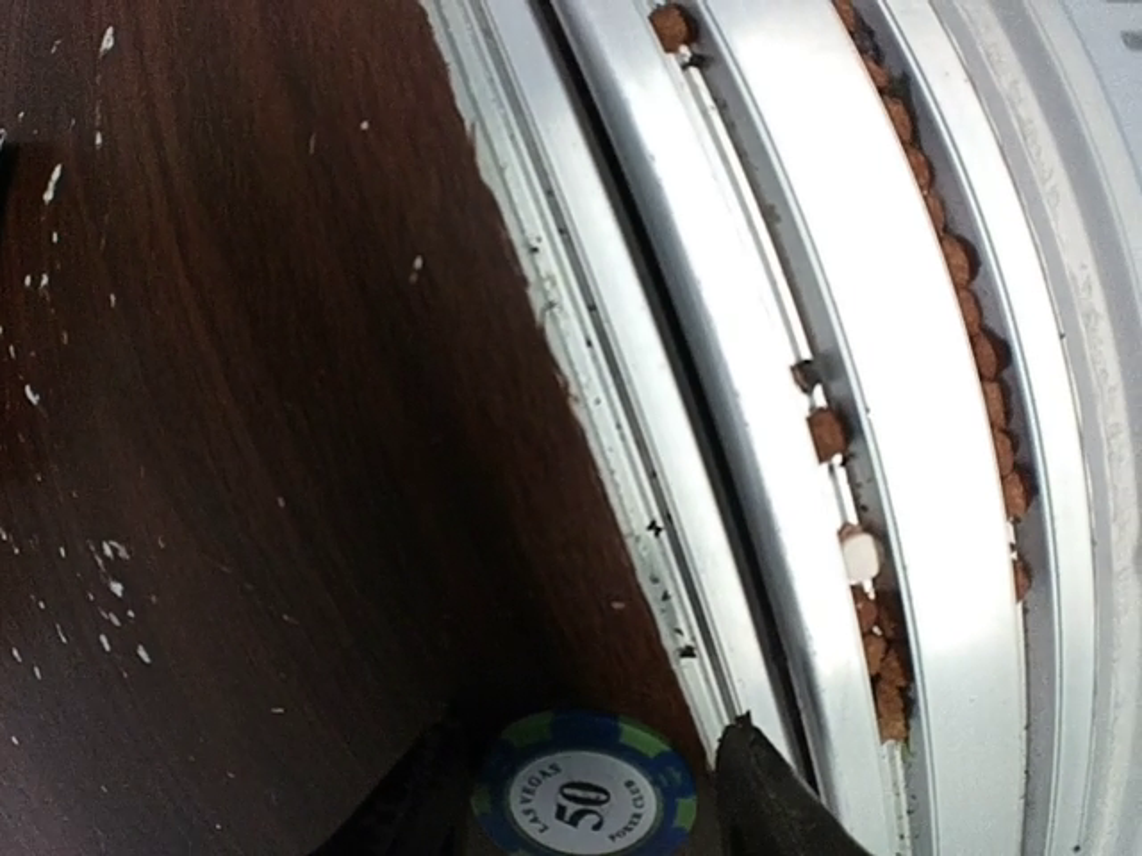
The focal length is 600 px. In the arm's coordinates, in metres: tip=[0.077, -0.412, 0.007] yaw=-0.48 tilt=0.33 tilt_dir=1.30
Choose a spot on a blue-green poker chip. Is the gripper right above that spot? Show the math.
Blue-green poker chip: at (577, 783)
Spot straight below the gripper: (593, 752)
Error right in the picture ~ -0.003 m
Error up in the picture ~ -0.001 m
Picture right, in the arm's axes = (cos(yaw), sin(yaw)) = (cos(-0.48), sin(-0.48)) = (0.887, -0.462)
Picture up, in the arm's axes = (-sin(yaw), cos(yaw)) = (0.462, 0.887)
Move = error right * picture right + error up * picture up = -0.003 * (0.887, -0.462) + (-0.001) * (0.462, 0.887) = (-0.003, 0.000) m
New position = tip + move = (0.077, -0.412) + (-0.003, 0.000) = (0.074, -0.412) m
Length of the move = sqrt((-0.003)**2 + 0.000**2) = 0.003 m
Lined up (within 0.02 m)? 0.003 < 0.02, so yes
